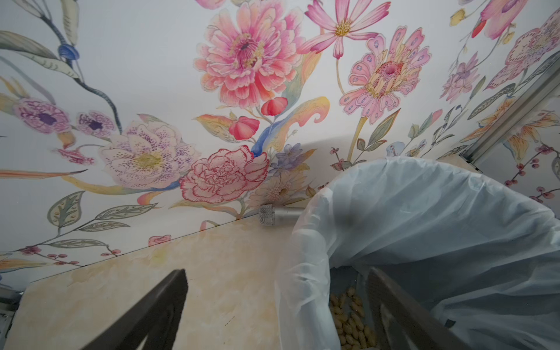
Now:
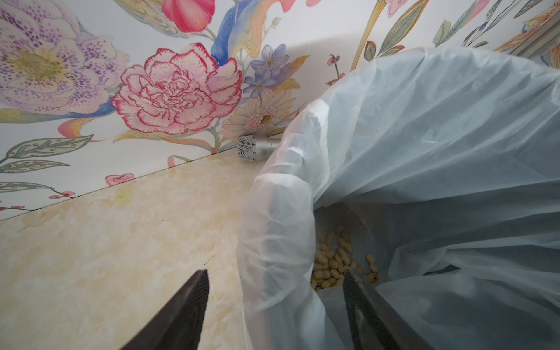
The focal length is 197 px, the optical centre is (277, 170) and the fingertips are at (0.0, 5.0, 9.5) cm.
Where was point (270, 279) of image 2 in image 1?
[306, 287]
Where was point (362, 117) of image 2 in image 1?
[354, 195]
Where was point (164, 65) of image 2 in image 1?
[220, 157]
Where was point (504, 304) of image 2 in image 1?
out of view
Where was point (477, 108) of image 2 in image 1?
[430, 190]
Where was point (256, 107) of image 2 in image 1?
[277, 182]
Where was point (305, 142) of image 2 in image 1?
[320, 212]
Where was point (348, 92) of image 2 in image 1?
[343, 182]
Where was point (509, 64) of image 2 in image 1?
[438, 166]
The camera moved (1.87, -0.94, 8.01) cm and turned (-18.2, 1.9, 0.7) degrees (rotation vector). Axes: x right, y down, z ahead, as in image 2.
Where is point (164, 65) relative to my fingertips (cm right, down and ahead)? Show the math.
In image 1: (220, 157)
Lens distortion: small
Without the rotation = (220, 157) rotated by (18.2, -1.9, -0.7) degrees = (208, 91)
Parallax in x = 208 - 164 = 44 px
Pixels from centre = 208 - 277 = -69 px
Depth = (focal length * move right - pixels from centre * move ahead) / parallax = (197 * 1.87 - (-69) * 8.01) / 44 = (368.39 - (-552.69)) / 44 = 921.08 / 44 = 20.9 cm
Right of the camera ~ -12.1 cm
Down from the camera ~ -10.5 cm
Offset = (right, down, depth) - fingertips = (-12.1, -10.5, 20.9) - (0.0, 5.0, 9.5) = (-12.1, -15.5, 11.4) cm
Would closing now pinch that exact spot? no
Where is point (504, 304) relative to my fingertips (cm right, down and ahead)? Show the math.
In image 1: out of view, so can't triangulate
Estimated depth ~ 17.4 cm
Right of the camera ~ 20.2 cm
Down from the camera ~ 11.1 cm
Offset = (right, down, depth) - fingertips = (20.2, 11.1, 17.4) - (0.0, 5.0, 9.5) = (20.2, 6.1, 7.9) cm
Would closing now pinch that exact spot? no
